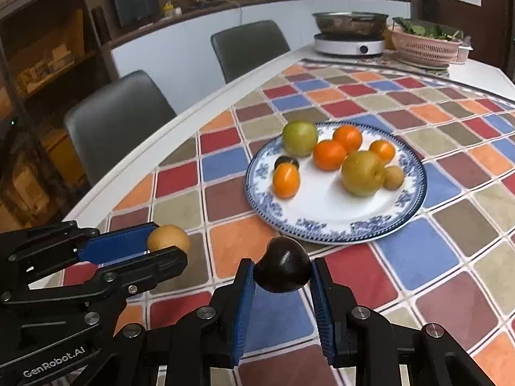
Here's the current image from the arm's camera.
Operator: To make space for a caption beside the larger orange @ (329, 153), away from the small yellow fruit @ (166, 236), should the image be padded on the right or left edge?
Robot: right
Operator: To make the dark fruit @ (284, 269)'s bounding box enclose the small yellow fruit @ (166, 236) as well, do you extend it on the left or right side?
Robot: left
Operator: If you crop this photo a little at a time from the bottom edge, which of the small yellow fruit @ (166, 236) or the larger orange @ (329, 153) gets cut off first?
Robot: the small yellow fruit
